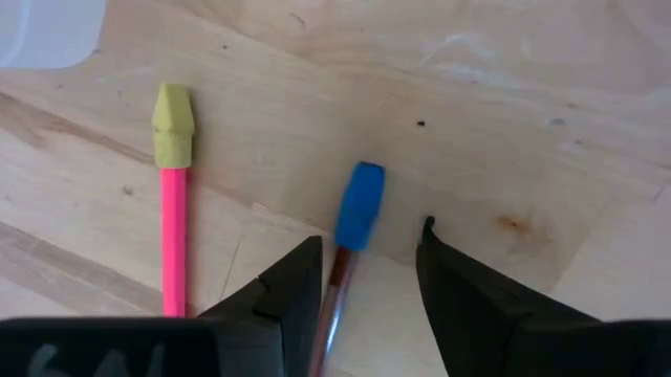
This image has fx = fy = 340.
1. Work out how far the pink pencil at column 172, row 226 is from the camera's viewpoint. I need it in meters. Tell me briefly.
Roughly 0.104 meters.
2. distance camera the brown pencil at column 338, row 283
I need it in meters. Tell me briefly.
Looks like 0.106 meters.
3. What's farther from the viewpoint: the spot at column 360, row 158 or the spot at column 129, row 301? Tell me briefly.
My answer is the spot at column 129, row 301.
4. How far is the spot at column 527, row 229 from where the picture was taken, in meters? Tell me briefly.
It's about 0.097 meters away.
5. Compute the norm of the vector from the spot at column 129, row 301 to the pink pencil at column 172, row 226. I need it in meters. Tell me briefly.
About 0.039 meters apart.
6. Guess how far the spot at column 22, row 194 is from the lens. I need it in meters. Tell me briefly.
The spot at column 22, row 194 sits about 0.113 meters away.
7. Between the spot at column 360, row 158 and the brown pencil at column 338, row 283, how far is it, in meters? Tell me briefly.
Straight line: 0.040 meters.
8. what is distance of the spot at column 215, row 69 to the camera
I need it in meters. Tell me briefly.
That's 0.099 meters.
